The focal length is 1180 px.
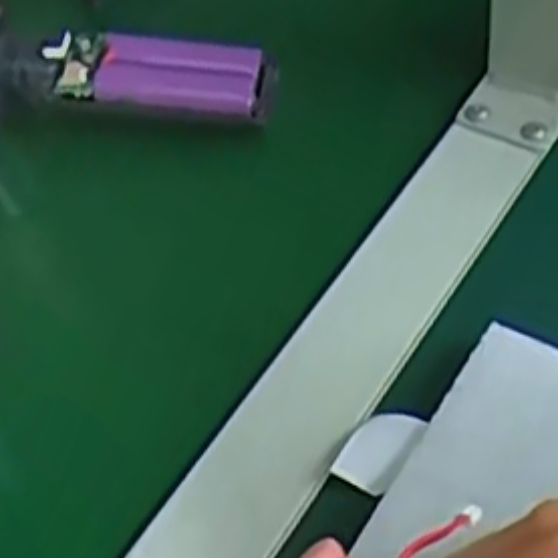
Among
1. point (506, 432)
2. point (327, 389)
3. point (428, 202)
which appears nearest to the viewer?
point (506, 432)

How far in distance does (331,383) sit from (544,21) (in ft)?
0.772

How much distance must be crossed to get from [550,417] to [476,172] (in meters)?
0.152

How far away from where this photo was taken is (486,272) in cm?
54.4

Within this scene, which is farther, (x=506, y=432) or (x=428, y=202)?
(x=428, y=202)

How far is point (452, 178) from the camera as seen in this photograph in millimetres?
502

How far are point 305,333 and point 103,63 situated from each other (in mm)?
187

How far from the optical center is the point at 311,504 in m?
0.375

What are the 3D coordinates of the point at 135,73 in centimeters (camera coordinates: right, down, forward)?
(-5.8, -8.4, 48.5)

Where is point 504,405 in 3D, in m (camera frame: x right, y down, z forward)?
(0.072, 0.040, 0.372)

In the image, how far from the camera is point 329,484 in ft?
1.231

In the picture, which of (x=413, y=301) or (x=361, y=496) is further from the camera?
(x=413, y=301)

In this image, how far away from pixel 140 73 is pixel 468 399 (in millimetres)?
202

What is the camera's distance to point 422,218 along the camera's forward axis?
1.730ft

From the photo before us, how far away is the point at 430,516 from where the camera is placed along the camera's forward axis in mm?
370

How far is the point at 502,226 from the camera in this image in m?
0.522

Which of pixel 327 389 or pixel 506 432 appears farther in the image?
pixel 327 389

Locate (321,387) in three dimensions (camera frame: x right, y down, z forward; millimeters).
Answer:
(22, 57, 622)

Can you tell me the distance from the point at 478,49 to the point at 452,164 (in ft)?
0.161

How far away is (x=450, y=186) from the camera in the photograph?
506mm

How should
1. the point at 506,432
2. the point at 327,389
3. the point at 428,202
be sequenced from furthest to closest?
1. the point at 327,389
2. the point at 428,202
3. the point at 506,432

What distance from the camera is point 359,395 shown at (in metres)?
0.620

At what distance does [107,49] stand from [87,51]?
1.0 cm
